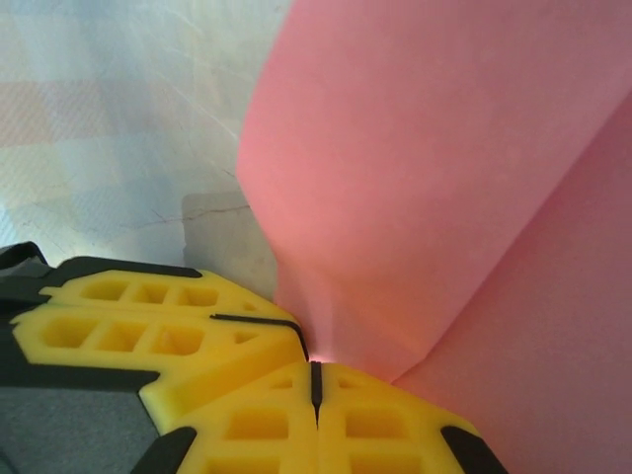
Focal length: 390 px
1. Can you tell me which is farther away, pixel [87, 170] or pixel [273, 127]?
pixel [87, 170]
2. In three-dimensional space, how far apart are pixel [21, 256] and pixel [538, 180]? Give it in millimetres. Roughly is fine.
156 mm
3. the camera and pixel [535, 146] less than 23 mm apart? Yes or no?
no
